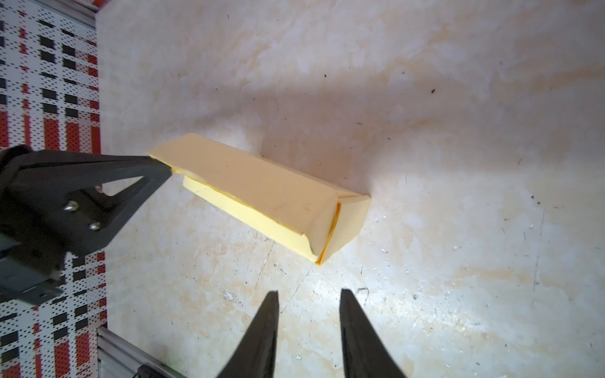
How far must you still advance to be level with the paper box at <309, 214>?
3.4 cm.
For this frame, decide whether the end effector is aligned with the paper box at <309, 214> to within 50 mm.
Yep.
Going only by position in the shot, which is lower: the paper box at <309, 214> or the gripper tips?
The gripper tips.
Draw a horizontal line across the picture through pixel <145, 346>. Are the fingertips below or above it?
Above.
